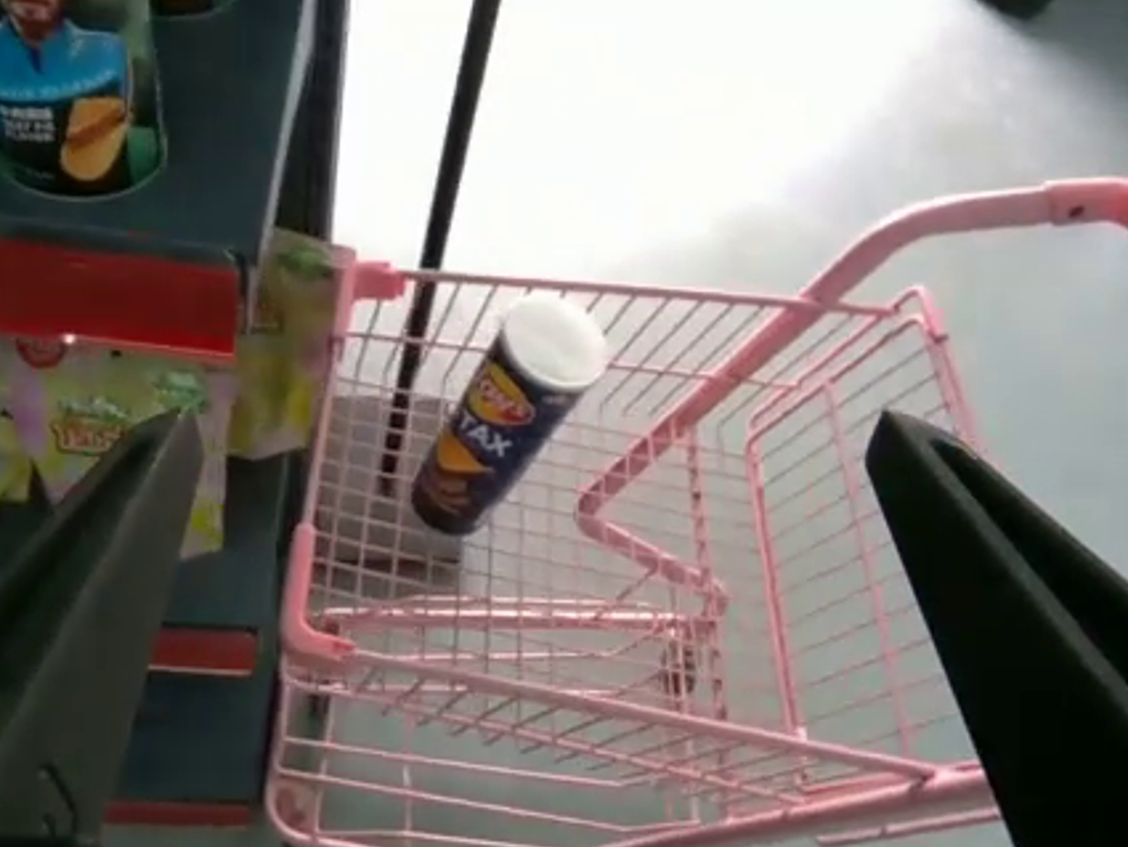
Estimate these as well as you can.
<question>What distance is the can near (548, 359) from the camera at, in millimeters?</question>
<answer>Estimated at 519 millimeters.</answer>
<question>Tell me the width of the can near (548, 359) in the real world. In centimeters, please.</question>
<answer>It's about 5.9 centimeters across.</answer>
